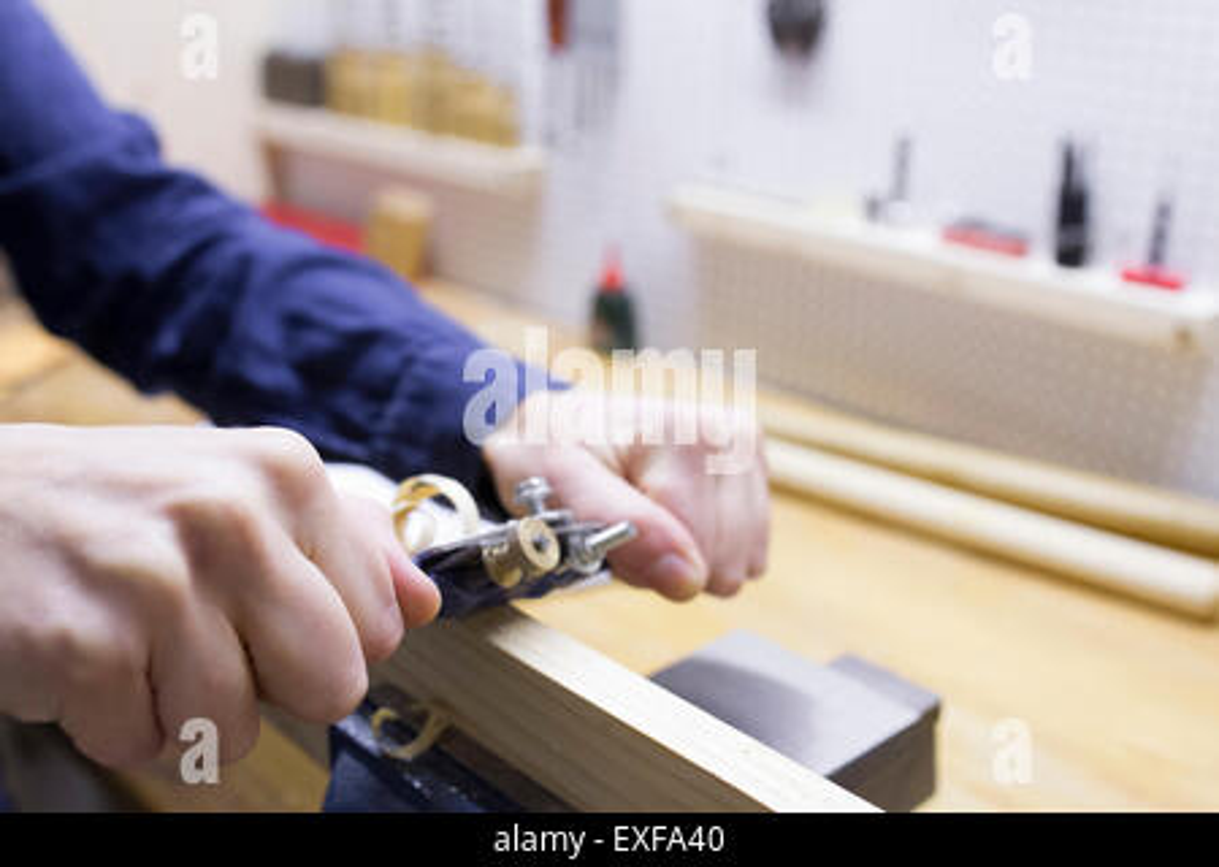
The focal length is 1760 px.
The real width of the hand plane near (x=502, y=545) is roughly 0.058m.
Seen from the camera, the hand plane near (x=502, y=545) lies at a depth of 0.814m.
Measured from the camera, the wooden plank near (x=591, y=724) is 0.793m away.
